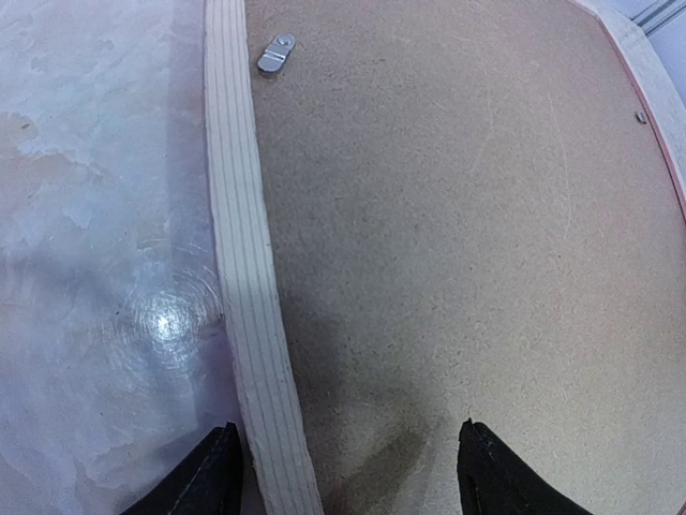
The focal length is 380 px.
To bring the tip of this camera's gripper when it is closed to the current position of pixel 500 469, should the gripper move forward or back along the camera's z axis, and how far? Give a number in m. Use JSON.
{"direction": "back", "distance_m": 0.027}

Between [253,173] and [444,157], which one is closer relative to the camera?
[253,173]

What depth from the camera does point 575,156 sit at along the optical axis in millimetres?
158

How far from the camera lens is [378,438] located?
102mm

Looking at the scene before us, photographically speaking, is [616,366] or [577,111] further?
[577,111]

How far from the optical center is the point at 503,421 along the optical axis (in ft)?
0.38

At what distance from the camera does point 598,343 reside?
0.454ft

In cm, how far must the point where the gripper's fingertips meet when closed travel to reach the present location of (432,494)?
3.6

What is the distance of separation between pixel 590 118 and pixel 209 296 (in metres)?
0.21

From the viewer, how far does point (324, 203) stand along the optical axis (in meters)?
0.12

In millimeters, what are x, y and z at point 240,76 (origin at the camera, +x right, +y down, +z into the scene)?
(-36, -63, 117)

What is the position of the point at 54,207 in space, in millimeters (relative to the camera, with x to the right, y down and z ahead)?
(-90, -16, 93)

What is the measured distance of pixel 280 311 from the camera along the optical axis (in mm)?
100

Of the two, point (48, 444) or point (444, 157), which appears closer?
point (48, 444)

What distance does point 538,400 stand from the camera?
0.12 metres

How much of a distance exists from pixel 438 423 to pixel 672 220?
9.14 inches

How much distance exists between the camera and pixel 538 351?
0.13 m

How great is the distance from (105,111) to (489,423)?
0.17 metres

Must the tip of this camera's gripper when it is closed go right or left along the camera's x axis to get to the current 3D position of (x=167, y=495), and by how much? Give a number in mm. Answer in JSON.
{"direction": "left", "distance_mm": 36}

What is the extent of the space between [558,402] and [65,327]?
172 mm

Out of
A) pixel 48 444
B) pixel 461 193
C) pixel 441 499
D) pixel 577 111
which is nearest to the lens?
pixel 48 444

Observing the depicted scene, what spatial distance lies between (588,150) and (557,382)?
120 millimetres

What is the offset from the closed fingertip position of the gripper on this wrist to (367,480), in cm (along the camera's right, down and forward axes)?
(0.6, 1.5, 0.5)

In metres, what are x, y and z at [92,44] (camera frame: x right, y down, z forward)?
(-0.096, -0.082, 0.106)

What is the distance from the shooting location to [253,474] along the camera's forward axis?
0.298 feet

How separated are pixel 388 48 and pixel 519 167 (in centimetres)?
7.3

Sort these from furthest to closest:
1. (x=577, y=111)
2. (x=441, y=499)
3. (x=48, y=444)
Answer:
(x=577, y=111) → (x=441, y=499) → (x=48, y=444)
